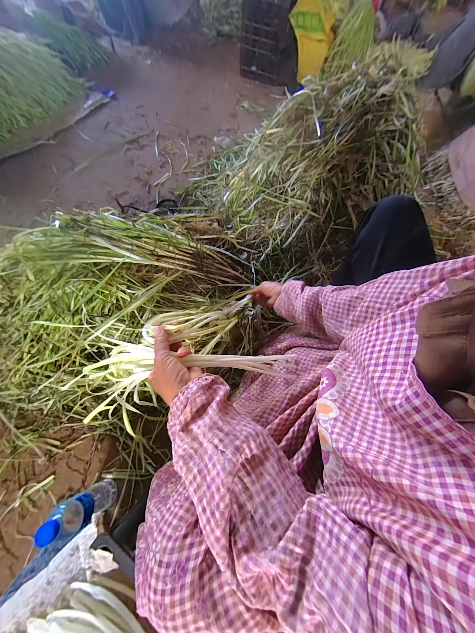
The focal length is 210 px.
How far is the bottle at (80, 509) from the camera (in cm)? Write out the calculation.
Edge pixels: (35, 546), (113, 481)
Physical size ~ 21.8 cm
Size in the image = sqrt((113 - 35)**2 + (546 - 481)**2) = 102 px
Depth = focal length * physical size / size in the image = 210 * 21.8 / 102 = 44.9 cm
